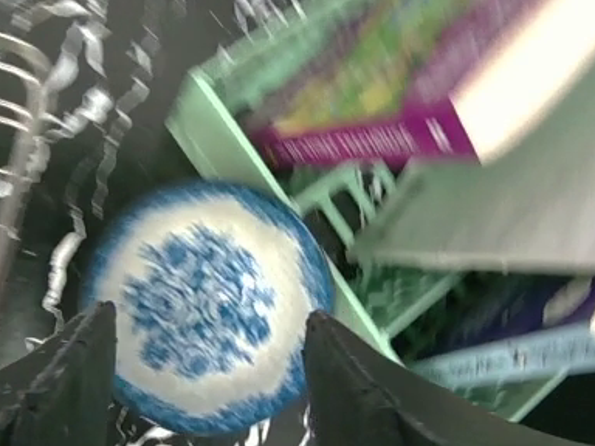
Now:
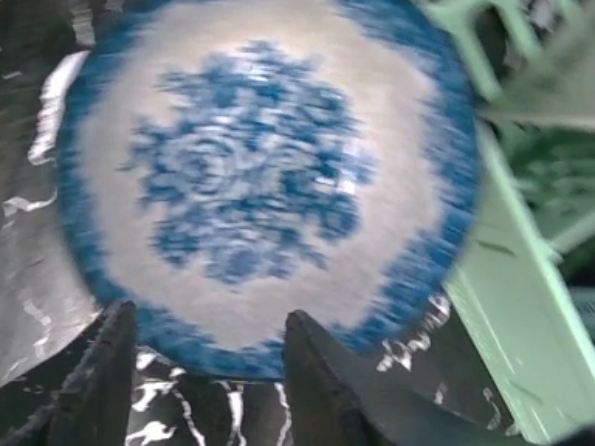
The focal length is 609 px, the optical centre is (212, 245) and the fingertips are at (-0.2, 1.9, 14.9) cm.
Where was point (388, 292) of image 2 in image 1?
[291, 371]
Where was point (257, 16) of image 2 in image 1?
[194, 213]
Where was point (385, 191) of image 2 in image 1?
[283, 309]
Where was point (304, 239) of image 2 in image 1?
[237, 345]
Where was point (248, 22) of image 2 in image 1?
[189, 216]
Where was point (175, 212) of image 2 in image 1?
[153, 334]
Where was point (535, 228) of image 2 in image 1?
[373, 322]
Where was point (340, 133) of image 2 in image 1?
[252, 277]
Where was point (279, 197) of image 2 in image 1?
[219, 319]
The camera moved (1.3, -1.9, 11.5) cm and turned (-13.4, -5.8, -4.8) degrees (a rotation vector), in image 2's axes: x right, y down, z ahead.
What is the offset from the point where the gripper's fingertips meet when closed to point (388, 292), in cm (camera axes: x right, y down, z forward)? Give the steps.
In image 1: (291, 371)
Lens distortion: small
Corrected for the turn = (291, 371) rotated by (13.4, 5.8, 4.8) degrees = (348, 236)
Parallax in y = 236 - 292 = -56 px
Pixels from centre = 236 - 245 = -9 px
Depth = (focal length · move down - pixels from centre · move ahead) / parallax = (609 · (-1.9) - (-9) · 11.5) / (-56) = (-1157.1 - (-103.5)) / (-56) = -1053.6 / (-56) = 18.8 cm
Right of the camera = (x - centre x) · depth / focal length = (388 - 212) · 18.8 / 609 = 5.4 cm
Down from the camera = (y - centre y) · depth / focal length = (292 - 245) · 18.8 / 609 = 1.5 cm
Offset = (right, down, depth) - fingertips = (5.4, 1.5, 18.8) - (-0.2, 1.9, 14.9) = (5.6, -0.4, 3.9) cm
If I closed now, would that point be between the fingertips? no
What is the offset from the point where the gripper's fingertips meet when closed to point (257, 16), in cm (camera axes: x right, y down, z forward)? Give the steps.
In image 1: (194, 213)
Lens distortion: small
Corrected for the turn = (194, 213) rotated by (13.4, 5.8, 4.8) degrees = (266, 67)
Parallax in y = 67 - 16 = 51 px
Pixels from centre = 67 - 245 = -178 px
Depth = (focal length · move down - pixels from centre · move ahead) / parallax = (609 · (-1.9) - (-178) · 11.5) / 51 = (-1157.1 - (-2047)) / 51 = 889.9 / 51 = 17.4 cm
Right of the camera = (x - centre x) · depth / focal length = (257 - 212) · 17.4 / 609 = 1.3 cm
Down from the camera = (y - centre y) · depth / focal length = (16 - 245) · 17.4 / 609 = -6.5 cm
Offset = (right, down, depth) - fingertips = (1.3, -6.5, 17.4) - (-0.2, 1.9, 14.9) = (1.5, -8.4, 2.5) cm
If I closed now, would that point be between the fingertips? no
